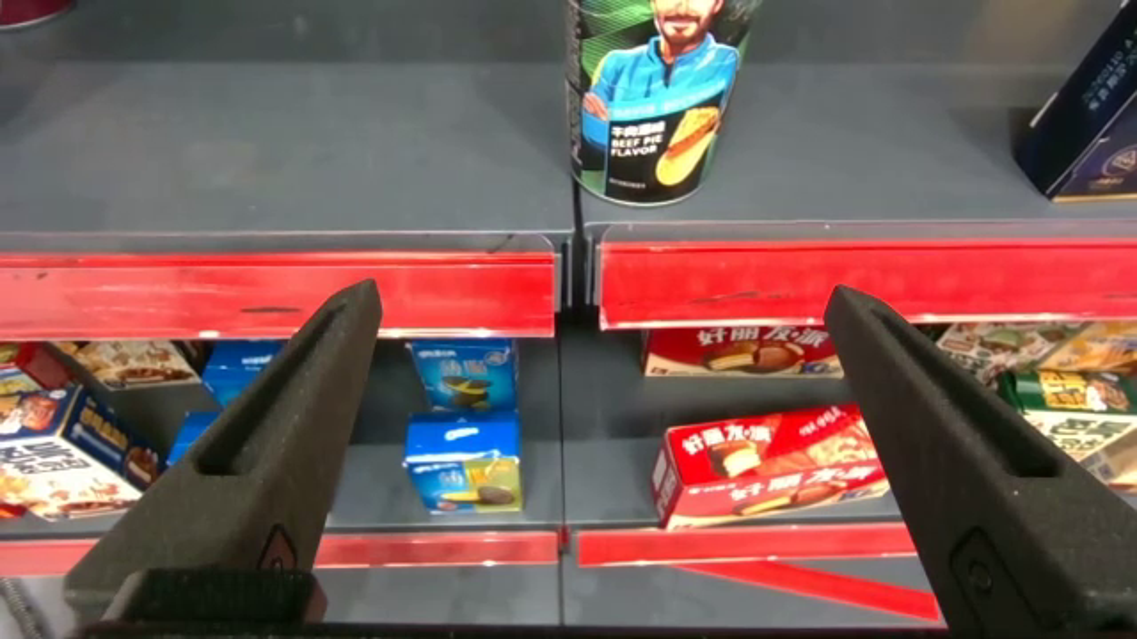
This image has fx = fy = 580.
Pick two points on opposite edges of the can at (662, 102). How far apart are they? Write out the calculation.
Actual size ~ 6.3 cm
Opposite edges: (567, 102), (727, 102)
Size in pixels = 727 - 567 = 160 px
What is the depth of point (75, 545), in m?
0.523
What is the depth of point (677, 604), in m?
0.696
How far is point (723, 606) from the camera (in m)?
0.698
